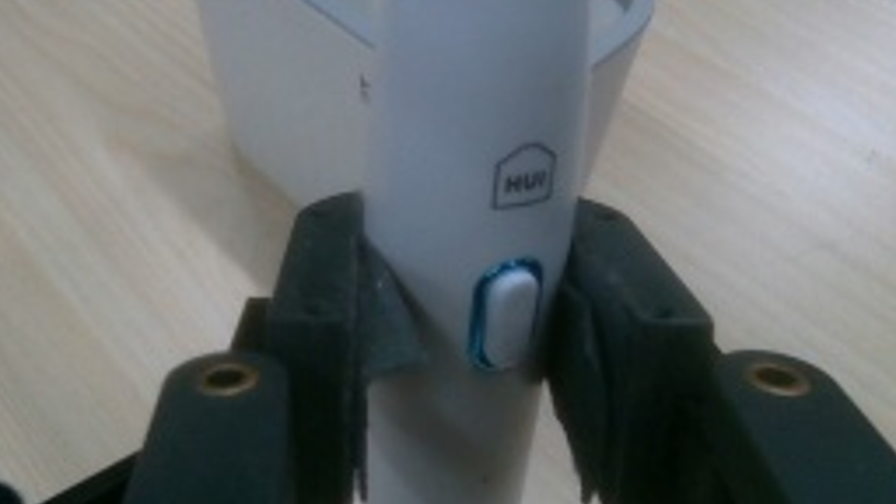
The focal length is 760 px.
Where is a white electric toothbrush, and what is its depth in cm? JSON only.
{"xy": [484, 75], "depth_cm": 7.7}
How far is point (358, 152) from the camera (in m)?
0.230
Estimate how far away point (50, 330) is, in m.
0.266
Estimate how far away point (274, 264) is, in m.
0.285
